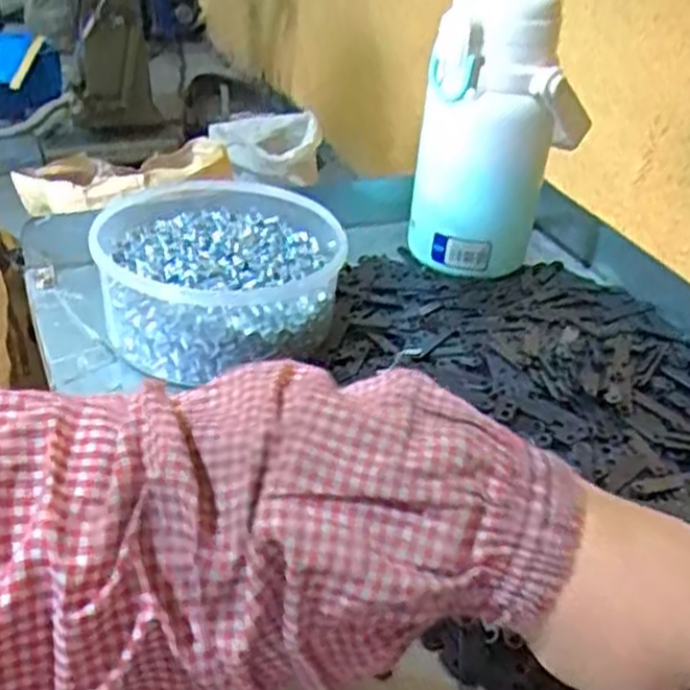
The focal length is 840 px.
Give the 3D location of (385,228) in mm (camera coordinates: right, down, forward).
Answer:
(33, -95, 685)

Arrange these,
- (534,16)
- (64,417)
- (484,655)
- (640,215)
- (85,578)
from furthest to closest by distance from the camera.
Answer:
(640,215)
(534,16)
(484,655)
(64,417)
(85,578)

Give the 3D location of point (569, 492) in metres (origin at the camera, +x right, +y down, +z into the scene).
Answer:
(0.071, 0.046, 0.263)

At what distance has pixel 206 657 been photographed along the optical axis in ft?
0.843

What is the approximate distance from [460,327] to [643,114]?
3.917 ft

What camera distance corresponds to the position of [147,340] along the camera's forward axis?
1.583ft

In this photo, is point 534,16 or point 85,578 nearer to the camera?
point 85,578

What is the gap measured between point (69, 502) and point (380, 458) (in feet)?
0.305

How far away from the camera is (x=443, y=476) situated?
9.79 inches

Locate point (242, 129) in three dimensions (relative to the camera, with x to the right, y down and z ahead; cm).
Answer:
(-29.0, -60.9, 237.9)

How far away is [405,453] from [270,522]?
0.148ft

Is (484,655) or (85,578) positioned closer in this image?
(85,578)

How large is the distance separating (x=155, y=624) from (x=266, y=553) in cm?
4.3

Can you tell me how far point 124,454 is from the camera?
261 mm

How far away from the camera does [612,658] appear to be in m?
0.254

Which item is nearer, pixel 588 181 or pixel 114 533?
pixel 114 533

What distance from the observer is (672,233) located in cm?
153.9

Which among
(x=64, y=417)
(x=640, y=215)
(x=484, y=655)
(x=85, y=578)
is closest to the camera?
(x=85, y=578)

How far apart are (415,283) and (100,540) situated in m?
0.389

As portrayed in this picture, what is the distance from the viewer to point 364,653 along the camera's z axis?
26.8cm

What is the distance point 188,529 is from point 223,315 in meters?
0.226

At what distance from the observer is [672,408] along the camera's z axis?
481 mm

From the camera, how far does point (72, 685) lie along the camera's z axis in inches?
9.93
